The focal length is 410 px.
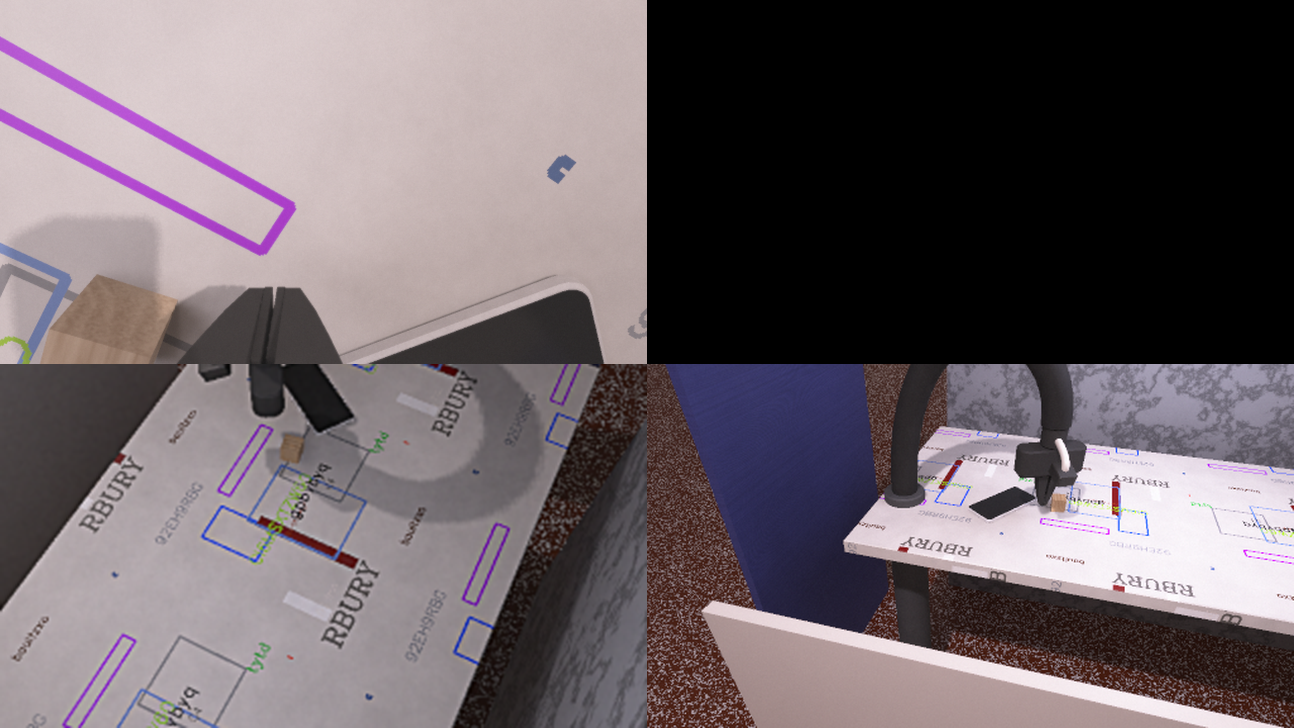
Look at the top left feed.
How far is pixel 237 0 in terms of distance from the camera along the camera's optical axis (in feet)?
0.388

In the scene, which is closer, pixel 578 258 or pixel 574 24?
pixel 574 24

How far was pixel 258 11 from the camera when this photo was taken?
0.392 ft

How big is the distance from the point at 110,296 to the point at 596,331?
17.5 centimetres

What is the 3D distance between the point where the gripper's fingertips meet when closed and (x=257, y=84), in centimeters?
6.5

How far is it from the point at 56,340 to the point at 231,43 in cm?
10.0

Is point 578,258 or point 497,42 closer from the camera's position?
point 497,42

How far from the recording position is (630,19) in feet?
0.413

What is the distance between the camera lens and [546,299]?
148mm

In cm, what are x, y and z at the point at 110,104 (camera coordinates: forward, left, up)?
(12.6, 6.5, 2.4)

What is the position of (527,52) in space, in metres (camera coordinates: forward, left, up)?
(0.127, -0.063, 0.040)

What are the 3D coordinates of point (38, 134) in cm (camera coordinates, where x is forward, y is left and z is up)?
(12.8, 8.8, 1.5)

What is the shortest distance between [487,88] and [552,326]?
9.2cm

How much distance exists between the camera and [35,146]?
0.423 feet

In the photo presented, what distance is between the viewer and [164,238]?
14.1 centimetres

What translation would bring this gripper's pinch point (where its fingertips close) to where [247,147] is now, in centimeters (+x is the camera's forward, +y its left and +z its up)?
(2.5, 1.2, 4.3)

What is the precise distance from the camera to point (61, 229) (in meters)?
0.138

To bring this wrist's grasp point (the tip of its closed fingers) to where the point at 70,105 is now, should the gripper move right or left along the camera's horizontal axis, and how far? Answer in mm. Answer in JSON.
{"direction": "left", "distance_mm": 65}

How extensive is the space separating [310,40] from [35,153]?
0.306 ft

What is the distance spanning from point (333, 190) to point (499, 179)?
0.057m

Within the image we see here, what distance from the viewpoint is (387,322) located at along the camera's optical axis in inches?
6.21

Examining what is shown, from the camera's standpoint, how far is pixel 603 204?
0.146m

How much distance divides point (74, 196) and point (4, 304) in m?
0.052
